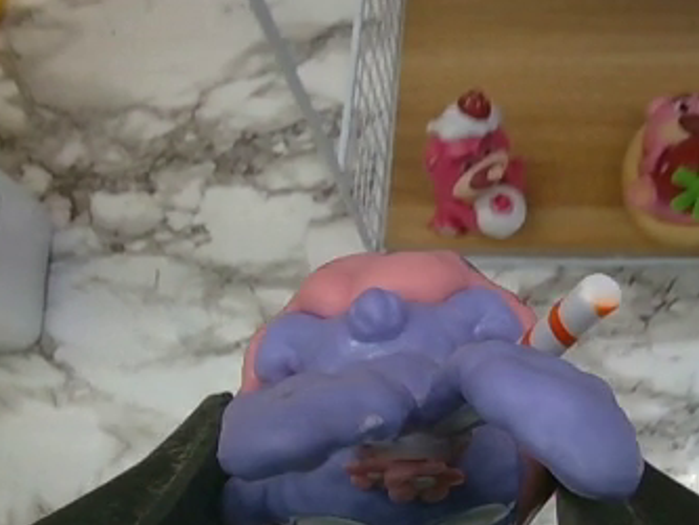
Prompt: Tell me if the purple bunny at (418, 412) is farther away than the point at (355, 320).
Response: no

